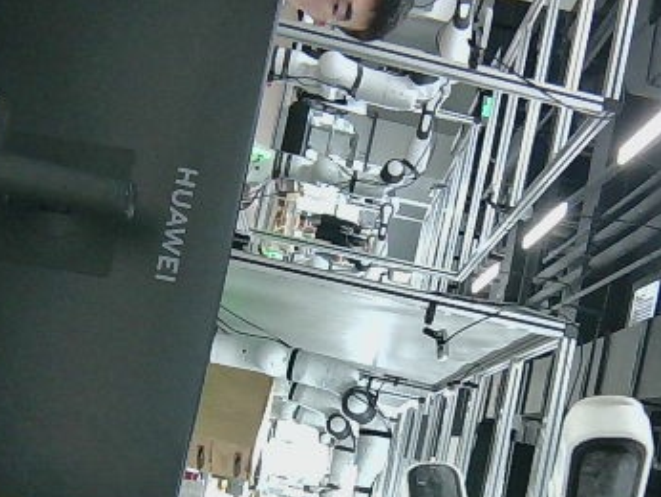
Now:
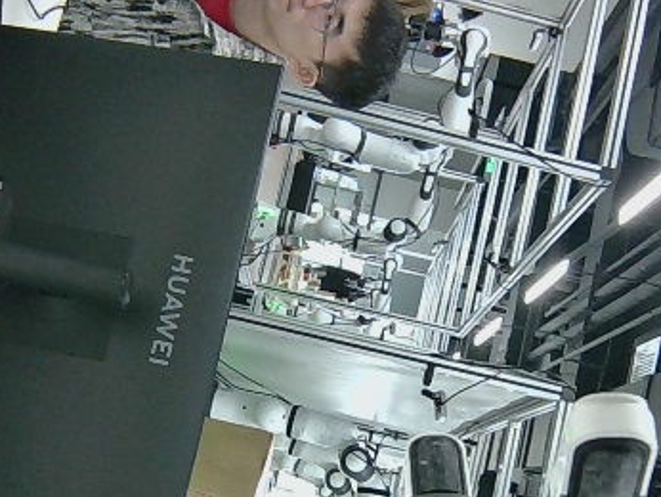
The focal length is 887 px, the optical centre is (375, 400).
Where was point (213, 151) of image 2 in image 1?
[215, 60]
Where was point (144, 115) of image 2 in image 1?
[142, 23]
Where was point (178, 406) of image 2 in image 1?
[185, 322]
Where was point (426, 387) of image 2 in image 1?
[428, 325]
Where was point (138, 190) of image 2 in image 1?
[139, 101]
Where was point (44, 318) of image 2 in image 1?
[46, 235]
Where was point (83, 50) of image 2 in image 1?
out of view
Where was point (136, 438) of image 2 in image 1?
[144, 356]
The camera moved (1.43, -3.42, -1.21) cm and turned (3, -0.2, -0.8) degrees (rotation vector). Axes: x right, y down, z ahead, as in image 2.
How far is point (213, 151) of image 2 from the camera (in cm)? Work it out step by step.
Match in image 1: (215, 60)
Lens distortion: small
Without the rotation = (215, 60) rotated by (-3, 0.2, 0.8) degrees = (225, 110)
Disparity in y = 110 - 151 = -41 px
Pixels from centre = 110 - 400 = -290 px
Depth = (focal length * move down - pixels from centre * move ahead) / disparity = (887 * (-3.42) - (-290) * (-1.21)) / (-41) = (-3033.54 - 350.9) / (-41) = -3384.44 / (-41) = 82.5 cm
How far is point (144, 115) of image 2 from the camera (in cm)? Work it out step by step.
Match in image 1: (142, 23)
Lens distortion: small
Without the rotation = (142, 23) rotated by (-3, 0.2, 0.8) degrees = (155, 74)
Disparity in y = 74 - 115 = -41 px
Pixels from centre = 74 - 400 = -326 px
Depth = (focal length * move down - pixels from centre * move ahead) / disparity = (887 * (-3.42) - (-326) * (-1.21)) / (-41) = (-3033.54 - 394.46) / (-41) = -3428 / (-41) = 83.6 cm
